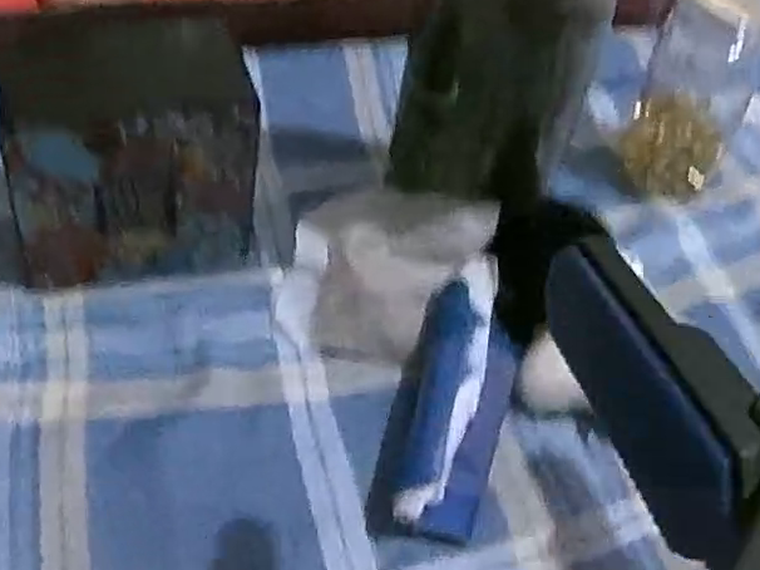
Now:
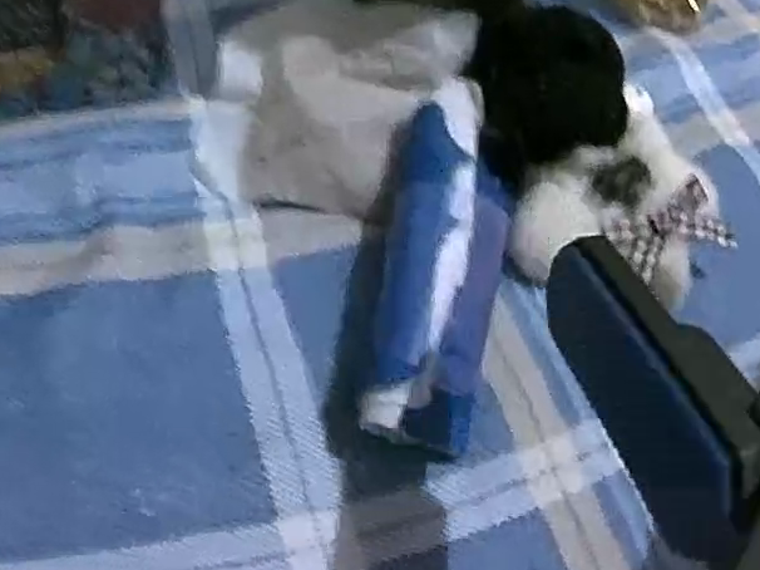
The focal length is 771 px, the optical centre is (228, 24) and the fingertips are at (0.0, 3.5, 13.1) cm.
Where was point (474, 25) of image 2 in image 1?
[497, 212]
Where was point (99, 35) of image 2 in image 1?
[202, 218]
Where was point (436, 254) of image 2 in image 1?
[456, 393]
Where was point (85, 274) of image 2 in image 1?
[189, 402]
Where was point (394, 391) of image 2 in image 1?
[419, 491]
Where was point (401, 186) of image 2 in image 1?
[433, 341]
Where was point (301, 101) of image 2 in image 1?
[358, 274]
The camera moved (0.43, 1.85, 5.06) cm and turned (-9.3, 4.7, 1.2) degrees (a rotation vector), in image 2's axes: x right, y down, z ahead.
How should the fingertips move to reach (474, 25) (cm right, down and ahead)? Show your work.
In image 1: (497, 212)
Lens distortion: too large to triangulate
Depth ≈ 17.6 cm
Right of the camera ≈ 5.8 cm
Down from the camera ≈ 0.0 cm
Offset = (right, down, depth) - fingertips = (5.8, 0.0, 17.6) - (0.0, 3.5, 13.1) = (5.8, -3.5, 4.5) cm
Would closing now pinch that exact spot? no
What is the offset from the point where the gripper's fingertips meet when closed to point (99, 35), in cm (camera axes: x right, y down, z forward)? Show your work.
In image 1: (202, 218)
Lens distortion: too large to triangulate
Depth ≈ 16.9 cm
Right of the camera = (x - centre x) × depth / focal length = (99 - 228) × 16.9 / 771 = -2.8 cm
Down from the camera = (y - centre y) × depth / focal length = (35 - 24) × 16.9 / 771 = 0.2 cm
Offset = (right, down, depth) - fingertips = (-2.8, 0.2, 16.9) - (0.0, 3.5, 13.1) = (-2.8, -3.3, 3.8) cm
Would closing now pinch that exact spot? no
